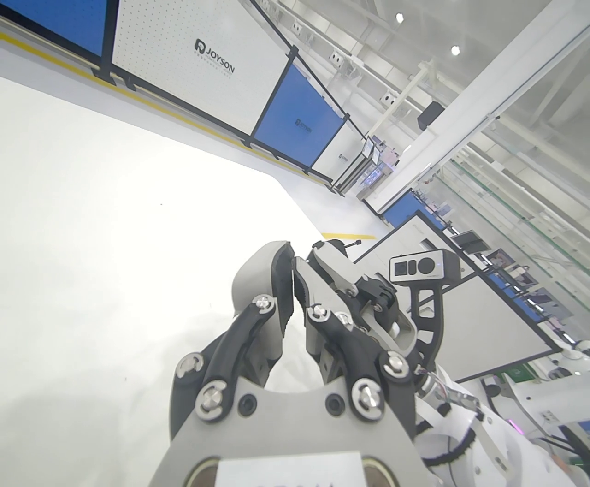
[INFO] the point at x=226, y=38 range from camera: 1591 mm
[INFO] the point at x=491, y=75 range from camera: 2581 mm
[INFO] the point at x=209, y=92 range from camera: 1849 mm
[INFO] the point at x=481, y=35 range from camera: 2921 mm
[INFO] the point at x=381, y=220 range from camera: 3931 mm
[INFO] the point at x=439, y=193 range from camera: 4425 mm
